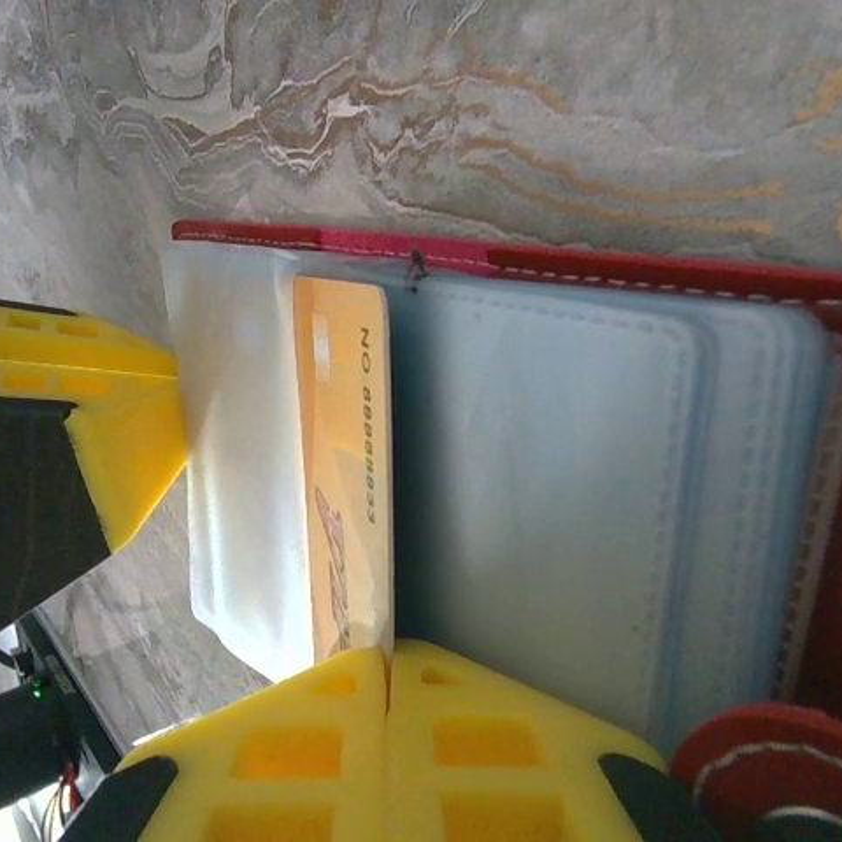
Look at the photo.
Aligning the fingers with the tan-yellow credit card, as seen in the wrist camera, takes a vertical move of 5 centimetres up.
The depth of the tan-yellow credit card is 9 centimetres.
